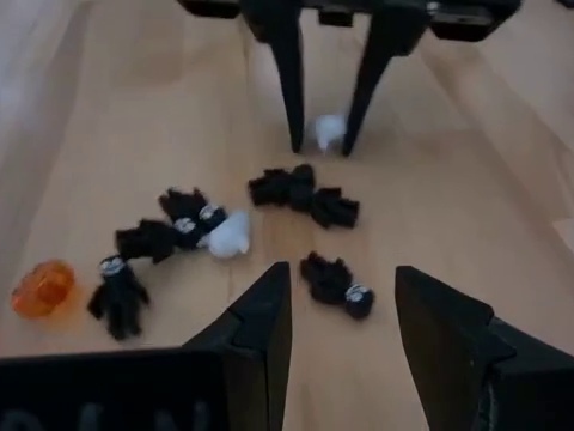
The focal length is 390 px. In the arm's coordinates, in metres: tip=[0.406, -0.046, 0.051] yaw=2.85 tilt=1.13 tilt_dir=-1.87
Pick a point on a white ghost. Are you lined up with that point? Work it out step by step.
White ghost: pixel (227, 237)
Spot straight below the gripper: (354, 361)
Gap right in the picture ≈ -0.053 m
Gap up in the picture ≈ 0.048 m
Picture right, in the arm's axes = (cos(yaw), sin(yaw)) = (cos(2.85), sin(2.85)) = (-0.958, 0.287)
Picture up, in the arm's axes = (-sin(yaw), cos(yaw)) = (-0.287, -0.958)
Move = gap right × picture right + gap up × picture up = -0.053 × (-0.958, 0.287) + 0.048 × (-0.287, -0.958) = (0.037, -0.061) m
New position = tip + move = (0.406, -0.046) + (0.037, -0.061) = (0.443, -0.107) m
Distance to move = √(0.037² + (-0.061)²) = 0.071 m
Lined up (within 0.02 m)? 0.071 ≥ 0.02, so no
